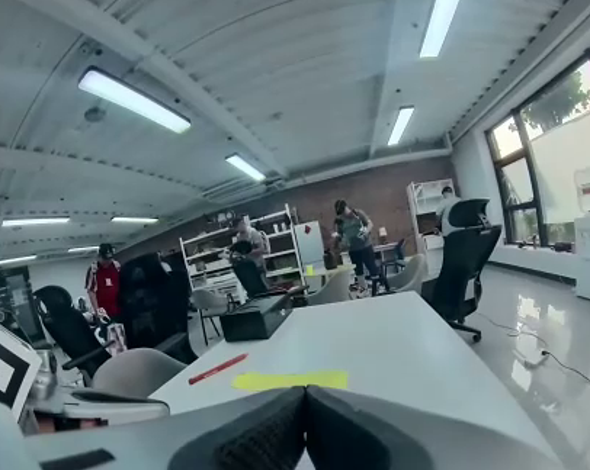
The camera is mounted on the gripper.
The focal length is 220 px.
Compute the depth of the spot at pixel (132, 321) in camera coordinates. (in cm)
The spot at pixel (132, 321) is at a depth of 101.5 centimetres.
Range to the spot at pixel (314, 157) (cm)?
From the viewpoint of this photo, the spot at pixel (314, 157) is 448.6 centimetres away.
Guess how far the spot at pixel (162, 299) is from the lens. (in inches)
The camera sees the spot at pixel (162, 299) at a depth of 40.3 inches.
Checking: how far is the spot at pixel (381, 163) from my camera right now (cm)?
Along the camera's viewing axis, the spot at pixel (381, 163) is 440.3 centimetres out.
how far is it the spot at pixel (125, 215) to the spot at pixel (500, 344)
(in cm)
A straight line from the spot at pixel (125, 215) to the spot at pixel (500, 344) would be 634.2 centimetres long.
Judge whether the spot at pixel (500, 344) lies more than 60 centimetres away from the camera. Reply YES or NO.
YES
